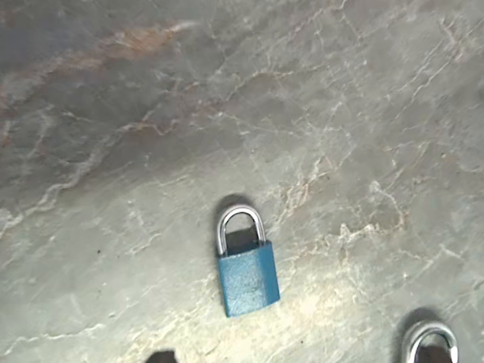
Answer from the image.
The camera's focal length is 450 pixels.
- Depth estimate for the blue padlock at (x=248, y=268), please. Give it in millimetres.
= 189
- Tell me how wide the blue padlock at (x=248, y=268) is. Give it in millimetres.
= 23
